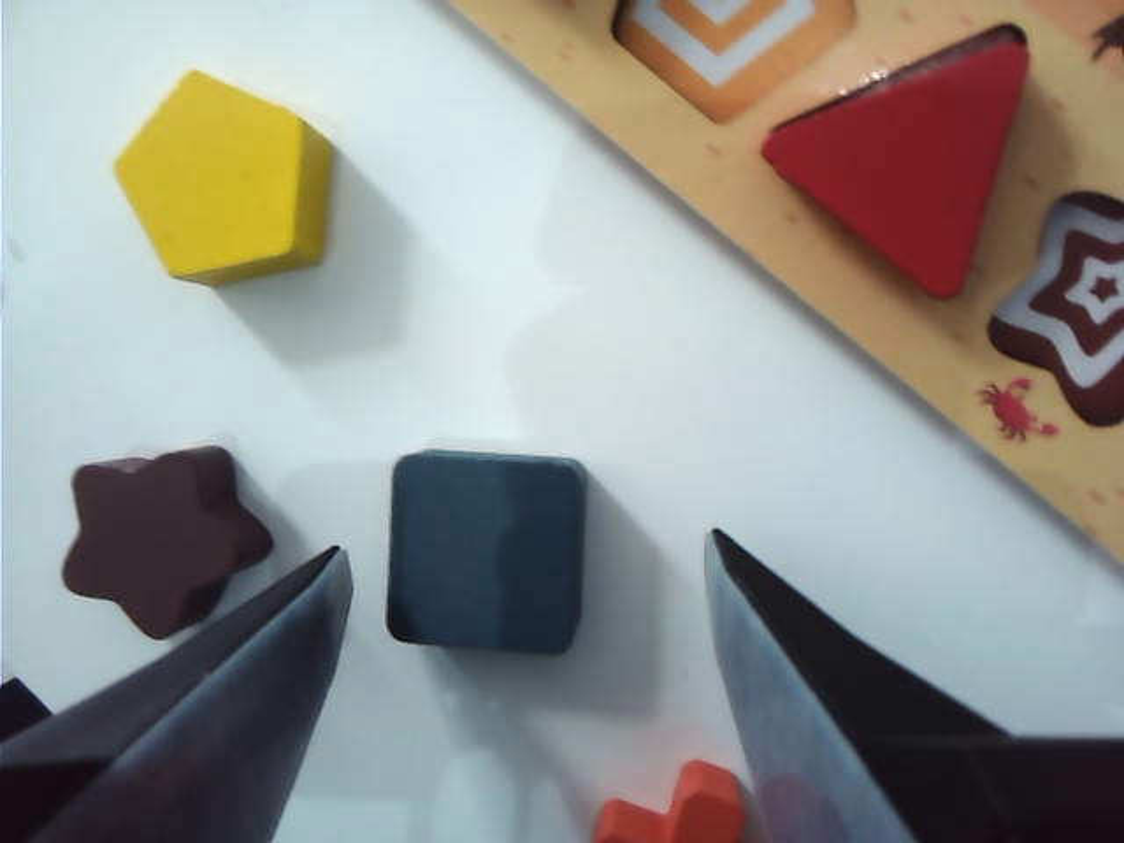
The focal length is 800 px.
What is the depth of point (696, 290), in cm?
13.3
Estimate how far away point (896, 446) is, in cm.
13.1
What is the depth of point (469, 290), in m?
0.138
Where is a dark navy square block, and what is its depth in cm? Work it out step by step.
Location: (485, 525)
Opposite edges: (481, 647), (492, 454)
Apparent size = sqrt((492 - 481)^2 + (647 - 454)^2) = 193 px
Actual size ≈ 3.1 cm
Distance = focal length * actual size / apparent size = 800 * 3.1 / 193 = 12.8 cm
